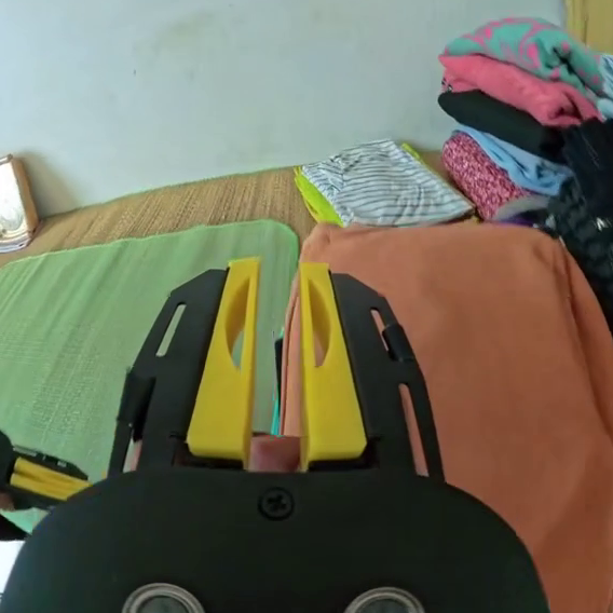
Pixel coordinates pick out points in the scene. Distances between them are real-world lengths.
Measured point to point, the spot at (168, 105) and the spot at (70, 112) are 15.5 in apart.
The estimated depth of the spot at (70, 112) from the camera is 27.3 in.
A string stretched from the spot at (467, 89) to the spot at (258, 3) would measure 22.8 in.
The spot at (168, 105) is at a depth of 28.7 in.
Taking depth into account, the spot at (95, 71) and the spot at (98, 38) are 4.4 in apart.
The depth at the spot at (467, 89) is 21.2 in.
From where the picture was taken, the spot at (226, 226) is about 29.0 in away.
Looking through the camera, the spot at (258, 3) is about 20.7 in away.
